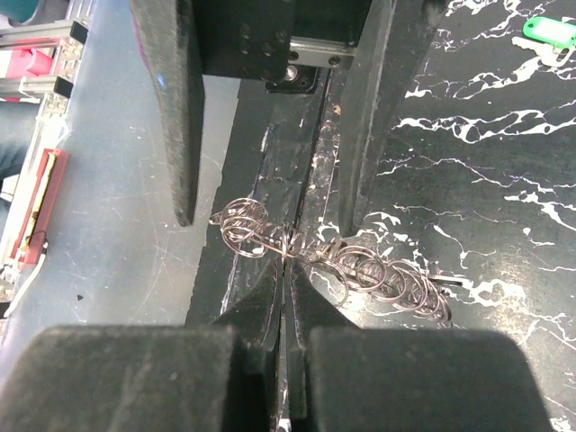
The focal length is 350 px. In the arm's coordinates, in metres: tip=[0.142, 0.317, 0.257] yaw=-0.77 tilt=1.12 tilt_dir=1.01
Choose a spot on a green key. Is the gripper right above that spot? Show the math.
Green key: at (549, 31)
Spot straight below the gripper: (378, 284)
Offset right in the picture: about 0.175 m
Offset up in the picture: about 0.236 m
Picture right, in the arm's axes = (cos(yaw), sin(yaw)) = (cos(-0.77), sin(-0.77)) = (0.718, -0.696)
Picture up, in the arm's axes = (-sin(yaw), cos(yaw)) = (0.696, 0.718)
Move = offset right * picture right + offset up * picture up = 0.175 * (0.718, -0.696) + 0.236 * (0.696, 0.718) = (0.290, 0.048) m
Goal = tip + move = (0.142, 0.317) + (0.290, 0.048) = (0.432, 0.365) m
Distance to move = sqrt(0.290^2 + 0.048^2) = 0.294 m
Lined up (within 0.02 m)? 0.294 >= 0.02, so no
